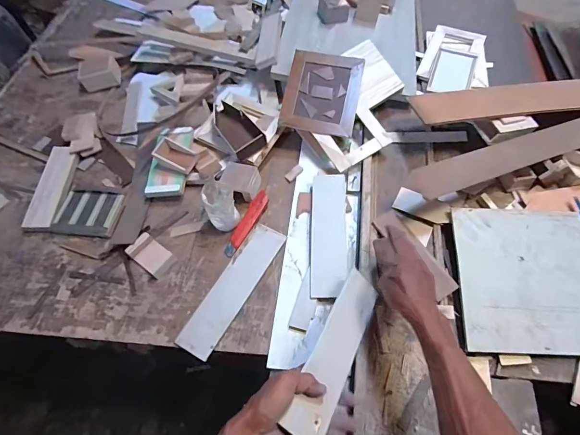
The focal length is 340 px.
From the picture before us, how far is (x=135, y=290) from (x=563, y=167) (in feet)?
2.77

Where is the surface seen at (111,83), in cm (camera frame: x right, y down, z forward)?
(-46.5, -35.2, 93.2)

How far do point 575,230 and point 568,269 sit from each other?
0.270 feet

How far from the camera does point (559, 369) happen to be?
50.5cm

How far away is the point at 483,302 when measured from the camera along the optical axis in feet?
1.76

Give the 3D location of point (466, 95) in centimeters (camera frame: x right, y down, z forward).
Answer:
(37.5, -25.9, 68.0)

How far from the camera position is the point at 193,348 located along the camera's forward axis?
1.901 feet

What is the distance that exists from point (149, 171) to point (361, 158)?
0.45 meters

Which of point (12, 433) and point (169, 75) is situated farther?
point (12, 433)

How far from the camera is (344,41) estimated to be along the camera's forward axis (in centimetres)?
84.8

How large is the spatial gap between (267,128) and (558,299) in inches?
25.45

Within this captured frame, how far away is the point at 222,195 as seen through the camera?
26.62 inches

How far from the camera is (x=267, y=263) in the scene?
0.64 meters

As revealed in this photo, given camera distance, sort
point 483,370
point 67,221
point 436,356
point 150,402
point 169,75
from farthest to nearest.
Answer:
point 150,402
point 169,75
point 67,221
point 483,370
point 436,356

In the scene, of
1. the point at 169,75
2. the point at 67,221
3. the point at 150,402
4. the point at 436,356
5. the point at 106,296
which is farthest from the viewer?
the point at 150,402

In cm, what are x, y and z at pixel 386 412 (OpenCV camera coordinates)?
(14.6, 29.3, 49.3)

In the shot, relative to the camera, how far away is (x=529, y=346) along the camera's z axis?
50.1 cm

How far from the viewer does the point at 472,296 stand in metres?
0.54

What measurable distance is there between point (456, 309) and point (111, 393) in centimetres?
127.3

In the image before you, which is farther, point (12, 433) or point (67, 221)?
point (12, 433)

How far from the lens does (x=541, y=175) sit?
618 millimetres

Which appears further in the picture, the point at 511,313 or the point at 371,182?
the point at 371,182

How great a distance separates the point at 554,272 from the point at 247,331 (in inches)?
21.57
